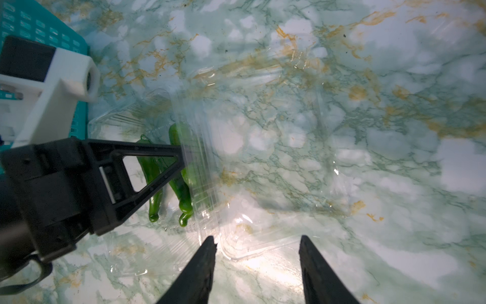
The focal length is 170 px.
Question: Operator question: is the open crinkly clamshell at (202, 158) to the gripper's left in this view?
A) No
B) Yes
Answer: B

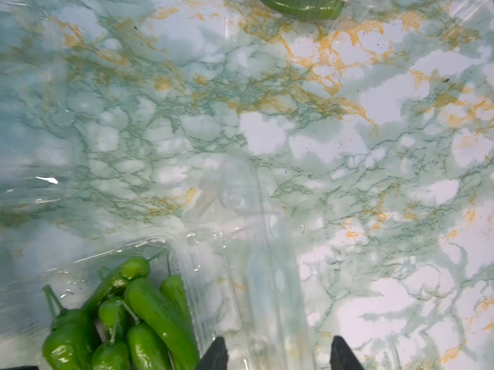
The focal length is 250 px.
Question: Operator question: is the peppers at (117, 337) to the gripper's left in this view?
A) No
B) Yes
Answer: B

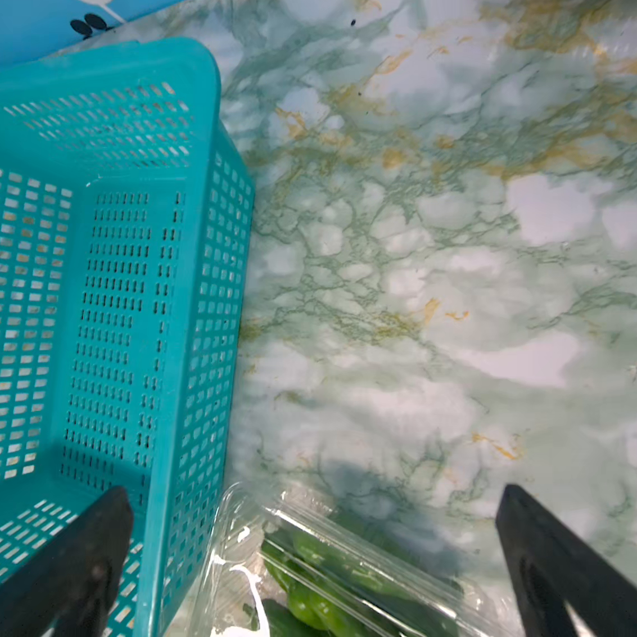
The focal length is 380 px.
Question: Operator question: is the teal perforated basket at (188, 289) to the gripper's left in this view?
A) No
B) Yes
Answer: B

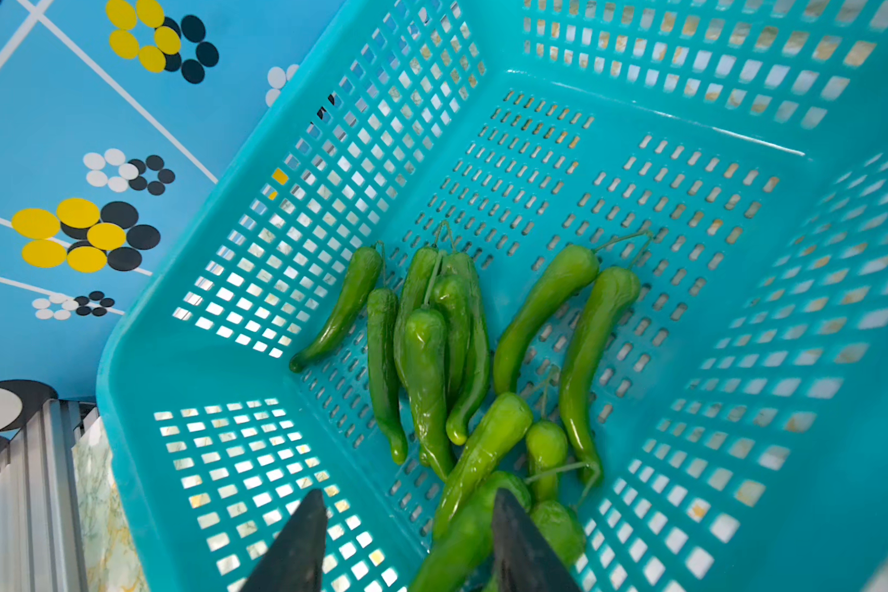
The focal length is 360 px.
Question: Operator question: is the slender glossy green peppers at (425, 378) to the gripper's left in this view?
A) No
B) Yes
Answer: A

